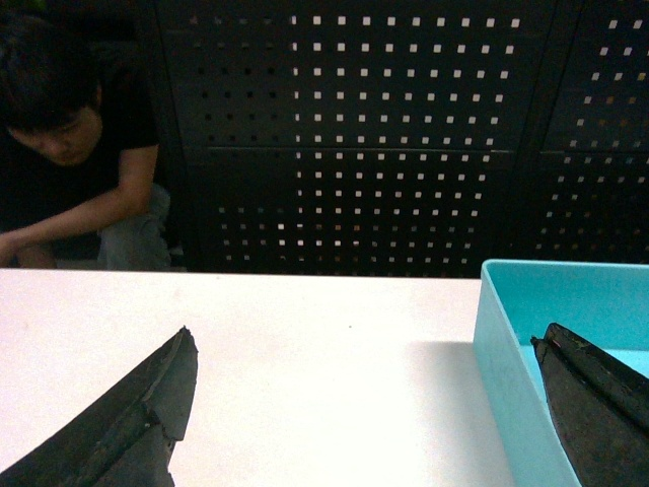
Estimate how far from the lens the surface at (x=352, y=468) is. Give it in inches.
about 13.0 in
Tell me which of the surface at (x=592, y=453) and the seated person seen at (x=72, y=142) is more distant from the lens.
the seated person seen at (x=72, y=142)
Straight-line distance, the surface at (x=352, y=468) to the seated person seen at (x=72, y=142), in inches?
about 32.9 in
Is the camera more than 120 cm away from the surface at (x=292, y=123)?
no
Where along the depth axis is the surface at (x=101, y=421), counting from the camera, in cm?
about 6.9 cm
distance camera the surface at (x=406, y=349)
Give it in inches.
about 17.0 in
